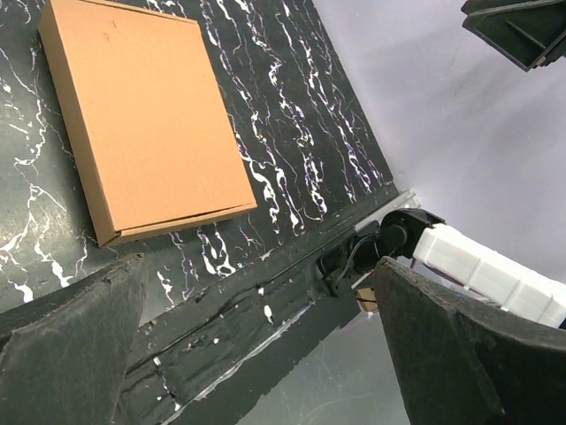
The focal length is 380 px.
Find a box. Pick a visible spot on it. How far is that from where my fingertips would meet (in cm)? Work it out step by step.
Where the fingertips would meet: pixel (259, 261), depth: about 14.9 cm
Box: pixel (164, 179), depth: about 40.6 cm
Ahead = object depth - fingertip depth = 40.6 - 14.9 = 25.7 cm
Right of the fingertips: about -10.5 cm
Down from the fingertips: about -5.7 cm
Straight-line distance = sqrt(ahead^2 + right^2 + down^2) = sqrt(25.7^2 + (-10.5)^2 + (-5.7)^2) = 28.3 cm
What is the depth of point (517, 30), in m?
0.37
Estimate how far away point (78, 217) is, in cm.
39.9
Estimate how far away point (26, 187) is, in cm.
37.5
